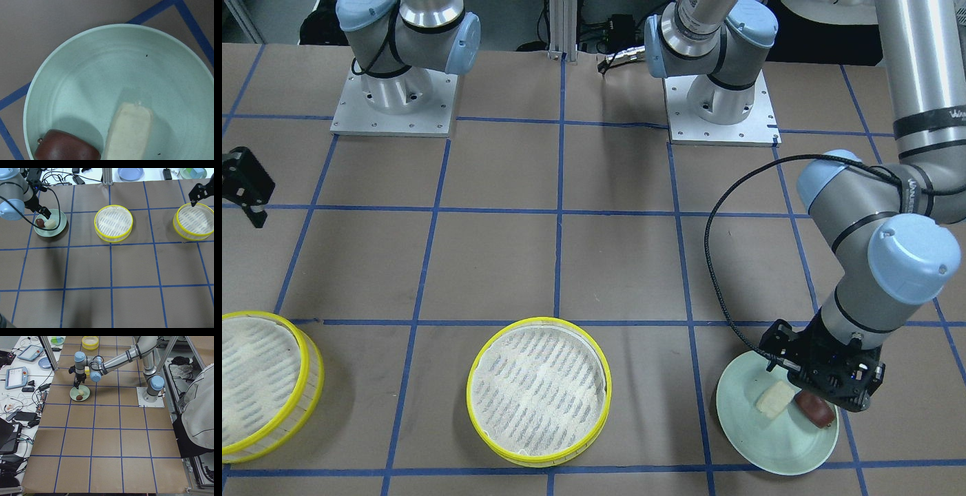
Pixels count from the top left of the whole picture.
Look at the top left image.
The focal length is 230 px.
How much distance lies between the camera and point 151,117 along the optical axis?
216 millimetres

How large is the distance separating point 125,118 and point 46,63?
0.315 ft

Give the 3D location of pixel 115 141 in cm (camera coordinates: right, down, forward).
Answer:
(0.8, 5.6, 21.3)

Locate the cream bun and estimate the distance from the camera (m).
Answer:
(128, 137), 0.210 m

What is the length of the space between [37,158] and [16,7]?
167mm

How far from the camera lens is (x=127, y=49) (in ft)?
0.811

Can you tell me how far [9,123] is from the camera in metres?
0.268

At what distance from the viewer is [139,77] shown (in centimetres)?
24.9

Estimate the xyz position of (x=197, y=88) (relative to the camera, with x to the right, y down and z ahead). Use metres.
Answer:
(0.091, 0.009, 0.234)

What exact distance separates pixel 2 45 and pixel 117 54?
5.17 inches

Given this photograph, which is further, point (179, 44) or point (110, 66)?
point (110, 66)

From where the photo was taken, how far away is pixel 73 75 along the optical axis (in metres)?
0.254

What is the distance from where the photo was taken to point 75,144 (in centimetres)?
22.1

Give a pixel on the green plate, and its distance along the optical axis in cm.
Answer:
(185, 79), 23.9 cm

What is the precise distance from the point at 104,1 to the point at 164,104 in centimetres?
12.9

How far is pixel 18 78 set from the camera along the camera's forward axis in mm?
267

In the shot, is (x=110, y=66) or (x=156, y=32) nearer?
(x=156, y=32)

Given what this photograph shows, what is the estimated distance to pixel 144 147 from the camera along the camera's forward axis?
209mm

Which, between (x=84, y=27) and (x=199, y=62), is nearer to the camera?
(x=199, y=62)
